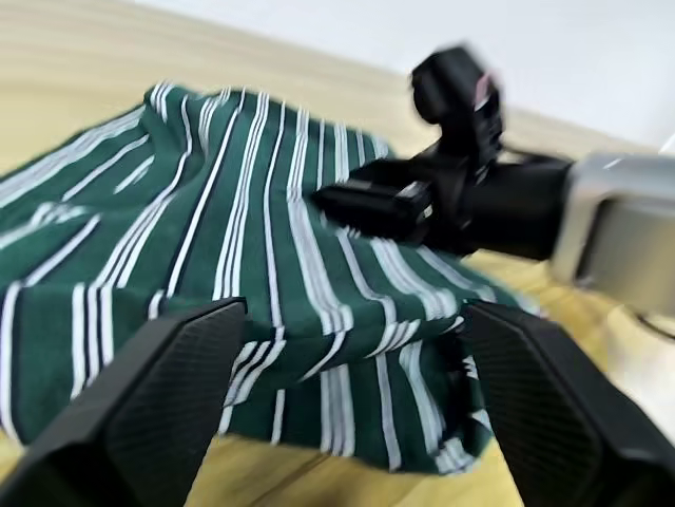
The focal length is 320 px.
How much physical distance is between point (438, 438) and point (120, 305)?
13.0 centimetres

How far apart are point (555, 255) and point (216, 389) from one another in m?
0.164

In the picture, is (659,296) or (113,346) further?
(659,296)

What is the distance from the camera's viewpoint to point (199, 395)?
73mm

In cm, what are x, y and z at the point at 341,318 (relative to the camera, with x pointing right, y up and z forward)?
(-0.1, -1.9, 13.2)

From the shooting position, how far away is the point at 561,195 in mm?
153

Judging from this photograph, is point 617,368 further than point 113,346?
Yes

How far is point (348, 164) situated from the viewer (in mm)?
277

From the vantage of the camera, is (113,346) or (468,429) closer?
(113,346)

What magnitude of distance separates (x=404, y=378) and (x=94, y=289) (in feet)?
0.407

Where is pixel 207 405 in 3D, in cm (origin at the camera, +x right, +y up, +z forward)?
(-3.3, -3.1, 7.6)

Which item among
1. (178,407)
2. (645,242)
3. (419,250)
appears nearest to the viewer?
(178,407)

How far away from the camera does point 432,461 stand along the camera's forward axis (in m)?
0.125

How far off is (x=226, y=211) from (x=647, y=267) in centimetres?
19.9

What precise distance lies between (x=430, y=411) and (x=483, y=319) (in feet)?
0.234

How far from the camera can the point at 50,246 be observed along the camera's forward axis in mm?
124

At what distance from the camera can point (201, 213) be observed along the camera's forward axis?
6.57 inches

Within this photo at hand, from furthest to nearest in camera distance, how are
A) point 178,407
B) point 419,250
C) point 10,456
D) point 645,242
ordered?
point 419,250 > point 645,242 > point 10,456 > point 178,407

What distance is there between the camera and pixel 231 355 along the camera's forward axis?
0.287 ft

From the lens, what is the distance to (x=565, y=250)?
154 millimetres

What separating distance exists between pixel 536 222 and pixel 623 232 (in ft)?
0.112

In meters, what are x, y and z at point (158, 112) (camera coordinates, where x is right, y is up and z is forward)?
(-0.130, 0.113, 0.225)

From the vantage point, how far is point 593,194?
139mm
